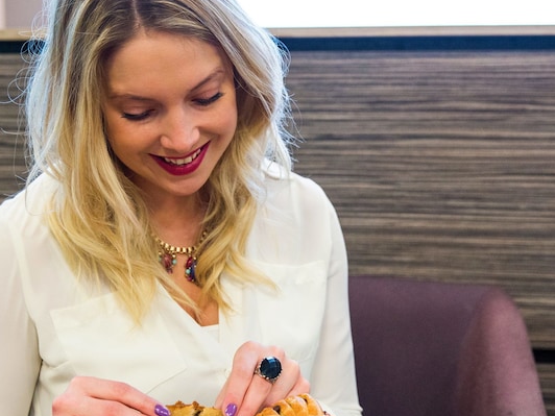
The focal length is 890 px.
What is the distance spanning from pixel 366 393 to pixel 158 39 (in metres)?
0.86

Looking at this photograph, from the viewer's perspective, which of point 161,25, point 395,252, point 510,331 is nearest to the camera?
point 161,25

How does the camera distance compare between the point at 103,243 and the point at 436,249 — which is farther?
the point at 436,249

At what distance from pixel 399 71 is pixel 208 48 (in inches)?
27.9

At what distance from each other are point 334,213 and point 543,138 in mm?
538

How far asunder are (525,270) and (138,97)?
0.97 m

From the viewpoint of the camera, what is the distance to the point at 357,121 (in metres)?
1.80

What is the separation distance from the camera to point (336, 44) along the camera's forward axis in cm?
179

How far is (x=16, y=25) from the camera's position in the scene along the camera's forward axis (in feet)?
8.00

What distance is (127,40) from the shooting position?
1.12 meters

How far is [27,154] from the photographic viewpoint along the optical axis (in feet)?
6.16

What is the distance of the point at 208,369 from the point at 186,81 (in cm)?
38

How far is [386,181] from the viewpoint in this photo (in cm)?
180

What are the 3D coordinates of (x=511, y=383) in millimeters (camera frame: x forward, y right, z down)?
(1383, 367, 275)

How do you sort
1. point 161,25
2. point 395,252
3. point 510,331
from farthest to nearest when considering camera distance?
point 395,252 > point 510,331 > point 161,25

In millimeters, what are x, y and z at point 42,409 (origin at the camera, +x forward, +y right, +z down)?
(1224, -319, 273)

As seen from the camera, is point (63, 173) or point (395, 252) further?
point (395, 252)

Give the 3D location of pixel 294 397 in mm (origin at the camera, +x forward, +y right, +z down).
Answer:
(973, 19, 207)

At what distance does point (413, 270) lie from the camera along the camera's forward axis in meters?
1.82

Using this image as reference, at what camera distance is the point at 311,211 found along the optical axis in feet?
4.67

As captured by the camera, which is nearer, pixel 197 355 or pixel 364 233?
pixel 197 355

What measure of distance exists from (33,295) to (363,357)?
0.72m

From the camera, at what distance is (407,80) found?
178cm
